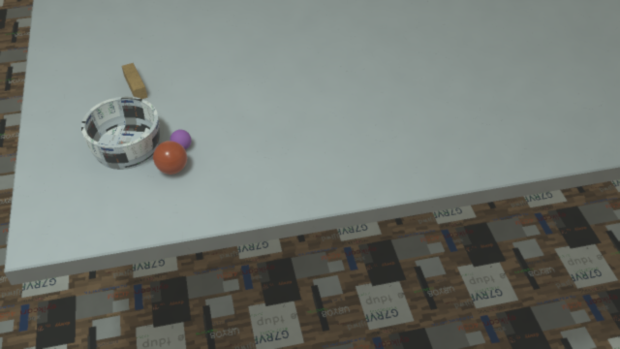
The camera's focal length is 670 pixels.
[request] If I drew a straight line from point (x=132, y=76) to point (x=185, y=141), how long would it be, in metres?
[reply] 0.17 meters
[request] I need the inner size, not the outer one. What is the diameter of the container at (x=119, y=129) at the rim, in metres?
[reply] 0.09 meters
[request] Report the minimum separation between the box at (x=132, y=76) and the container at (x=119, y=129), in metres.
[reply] 0.05 meters
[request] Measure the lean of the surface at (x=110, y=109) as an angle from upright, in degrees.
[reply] 3 degrees
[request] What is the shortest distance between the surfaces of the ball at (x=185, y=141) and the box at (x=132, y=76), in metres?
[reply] 0.11 meters
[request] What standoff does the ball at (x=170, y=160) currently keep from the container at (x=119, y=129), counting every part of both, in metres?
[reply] 0.01 meters
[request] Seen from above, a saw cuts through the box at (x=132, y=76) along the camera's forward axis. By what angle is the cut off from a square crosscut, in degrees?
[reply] 64 degrees
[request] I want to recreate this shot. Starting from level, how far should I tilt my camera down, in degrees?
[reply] 47 degrees
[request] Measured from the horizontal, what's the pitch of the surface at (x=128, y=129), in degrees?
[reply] 2 degrees
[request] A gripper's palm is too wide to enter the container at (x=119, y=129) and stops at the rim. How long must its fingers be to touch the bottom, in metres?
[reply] 0.04 meters
